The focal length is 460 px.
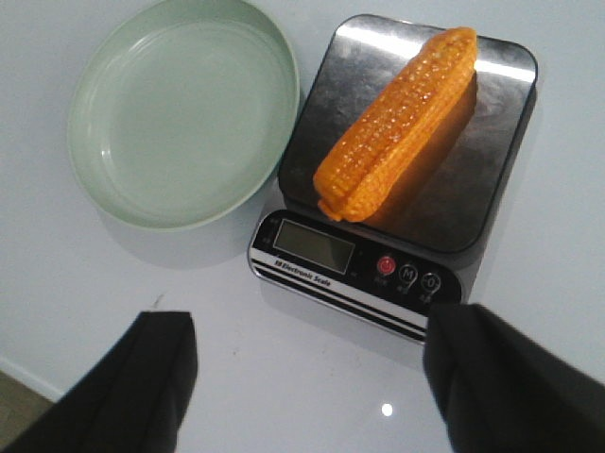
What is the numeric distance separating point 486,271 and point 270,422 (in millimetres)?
179

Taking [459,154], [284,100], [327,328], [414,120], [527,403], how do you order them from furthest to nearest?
[284,100]
[327,328]
[459,154]
[414,120]
[527,403]

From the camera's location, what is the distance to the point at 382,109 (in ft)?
0.89

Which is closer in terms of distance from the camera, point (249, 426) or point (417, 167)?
point (417, 167)

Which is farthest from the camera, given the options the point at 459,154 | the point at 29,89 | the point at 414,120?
the point at 29,89

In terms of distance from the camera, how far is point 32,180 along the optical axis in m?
0.42

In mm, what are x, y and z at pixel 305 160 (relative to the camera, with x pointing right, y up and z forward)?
(4, 37, 316)

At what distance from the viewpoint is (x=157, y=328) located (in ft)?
0.33

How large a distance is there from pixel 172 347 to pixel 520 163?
0.947 feet

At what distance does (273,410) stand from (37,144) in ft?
1.04

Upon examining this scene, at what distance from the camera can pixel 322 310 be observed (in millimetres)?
332

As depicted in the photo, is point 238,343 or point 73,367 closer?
point 238,343

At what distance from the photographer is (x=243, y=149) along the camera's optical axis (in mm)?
363

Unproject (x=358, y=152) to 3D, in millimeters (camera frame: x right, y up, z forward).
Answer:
(34, 36, 266)

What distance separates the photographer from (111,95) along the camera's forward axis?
1.327ft

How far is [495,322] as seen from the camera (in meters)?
0.10

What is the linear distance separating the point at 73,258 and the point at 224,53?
213mm

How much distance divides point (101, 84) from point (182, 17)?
0.09m

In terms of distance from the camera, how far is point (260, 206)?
1.175 ft

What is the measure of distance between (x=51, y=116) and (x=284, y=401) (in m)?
0.33

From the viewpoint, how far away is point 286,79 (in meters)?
0.36

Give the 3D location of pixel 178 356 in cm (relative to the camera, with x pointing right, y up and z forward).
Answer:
(-2.4, -2.8, 9.4)

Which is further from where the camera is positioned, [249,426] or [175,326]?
[249,426]
